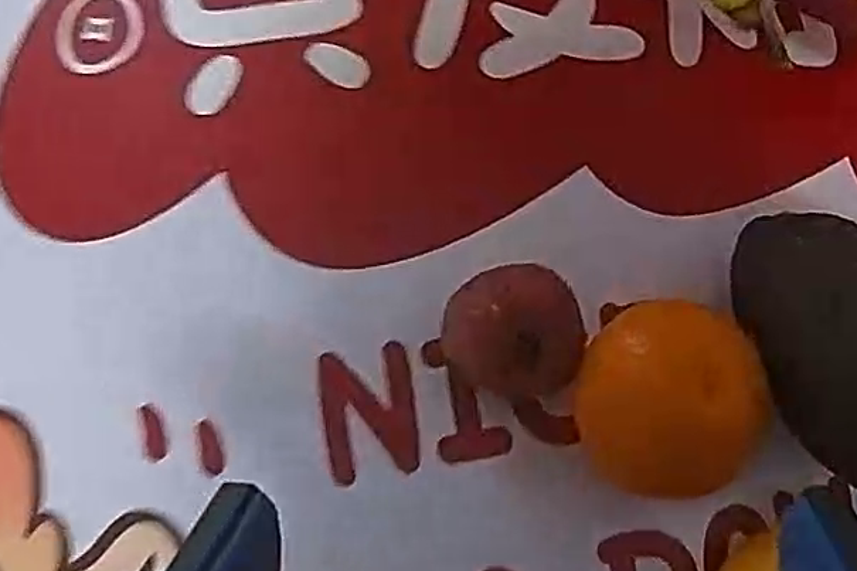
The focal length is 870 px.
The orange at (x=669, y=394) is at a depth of 18 cm.
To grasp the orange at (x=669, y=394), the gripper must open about 4 cm.
